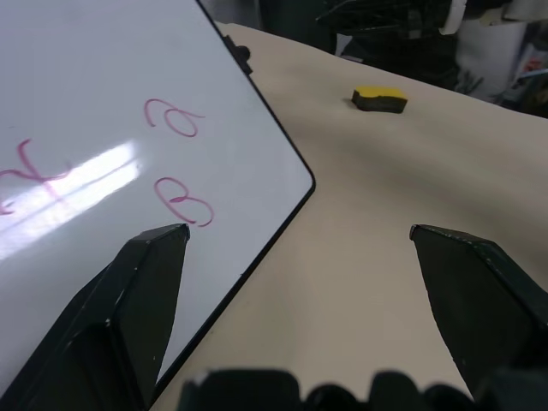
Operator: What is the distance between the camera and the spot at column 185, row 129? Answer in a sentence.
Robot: The estimated depth of the spot at column 185, row 129 from the camera is 8.0 inches.
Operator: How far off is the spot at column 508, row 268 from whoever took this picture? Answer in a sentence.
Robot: From the lens, the spot at column 508, row 268 is about 2.7 inches away.
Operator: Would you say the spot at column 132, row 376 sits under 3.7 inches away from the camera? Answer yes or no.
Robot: Yes
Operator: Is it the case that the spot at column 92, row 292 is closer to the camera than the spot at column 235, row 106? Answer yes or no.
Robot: Yes
